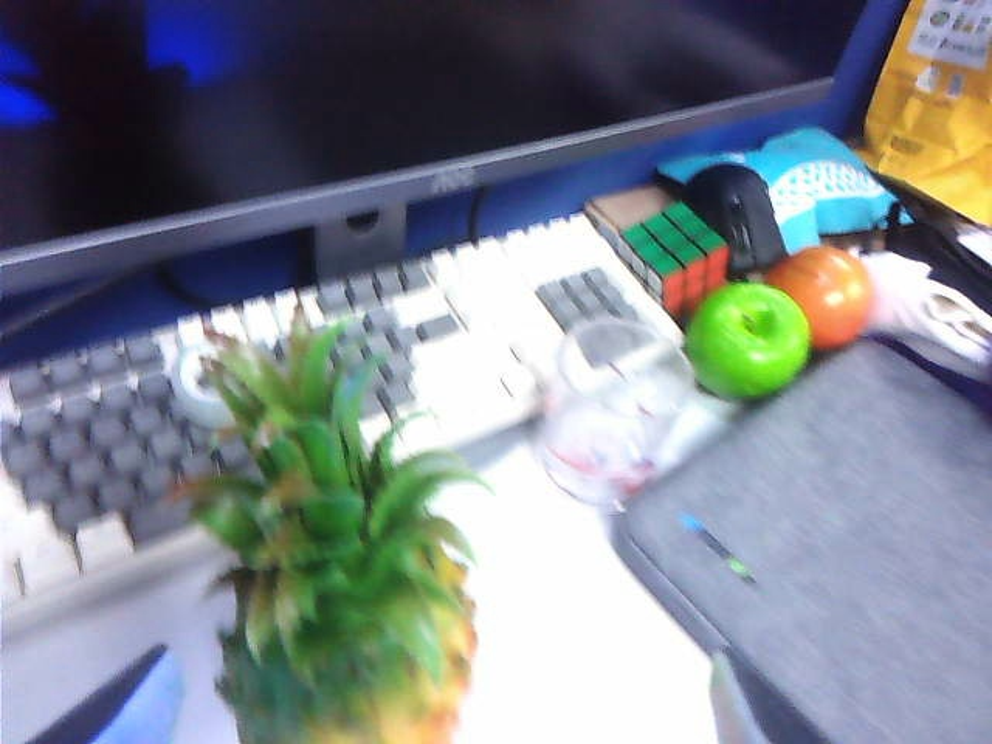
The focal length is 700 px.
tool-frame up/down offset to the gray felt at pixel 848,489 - down by 19.1 centimetres
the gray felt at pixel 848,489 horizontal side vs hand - right
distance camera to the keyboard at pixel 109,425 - 36.9 centimetres
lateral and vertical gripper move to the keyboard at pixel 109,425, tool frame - left by 20.1 centimetres and down by 12.3 centimetres
